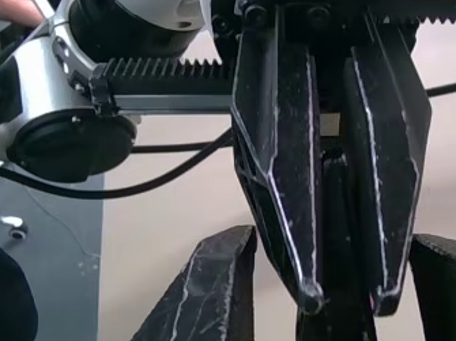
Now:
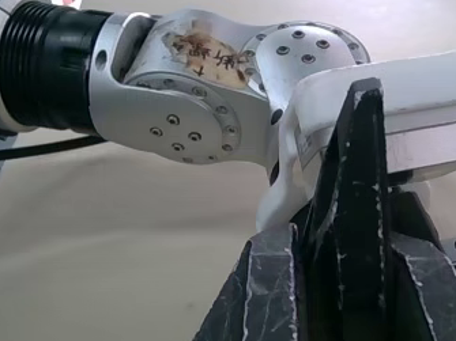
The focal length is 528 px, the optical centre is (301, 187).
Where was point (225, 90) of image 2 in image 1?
moved
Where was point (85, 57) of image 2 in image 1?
moved
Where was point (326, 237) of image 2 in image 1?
on the gripper
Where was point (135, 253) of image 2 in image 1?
hidden
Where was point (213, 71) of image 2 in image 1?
moved
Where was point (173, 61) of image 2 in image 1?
moved
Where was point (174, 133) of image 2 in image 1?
moved
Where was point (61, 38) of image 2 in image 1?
moved
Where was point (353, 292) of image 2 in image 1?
on the gripper
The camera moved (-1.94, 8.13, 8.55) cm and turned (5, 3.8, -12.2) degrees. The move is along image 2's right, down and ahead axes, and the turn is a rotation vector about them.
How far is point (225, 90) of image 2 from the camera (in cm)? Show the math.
Match in image 1: it moved, so can't triangulate
Depth by eye ≈ 21.4 cm
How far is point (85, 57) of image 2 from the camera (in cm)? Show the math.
Match in image 1: it moved, so can't triangulate
Depth by eye ≈ 21.9 cm
